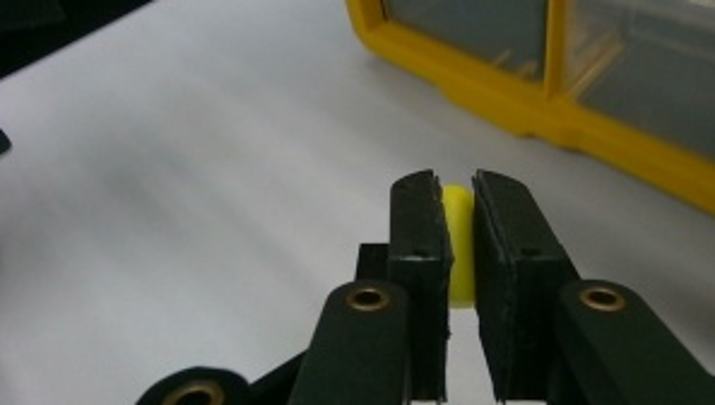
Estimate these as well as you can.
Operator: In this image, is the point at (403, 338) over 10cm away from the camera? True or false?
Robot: False.
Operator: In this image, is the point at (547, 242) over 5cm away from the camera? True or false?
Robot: True.
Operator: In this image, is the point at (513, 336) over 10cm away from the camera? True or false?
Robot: False.
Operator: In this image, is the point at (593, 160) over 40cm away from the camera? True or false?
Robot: False.
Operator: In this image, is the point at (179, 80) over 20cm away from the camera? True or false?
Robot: True.
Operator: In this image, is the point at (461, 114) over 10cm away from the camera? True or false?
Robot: True.
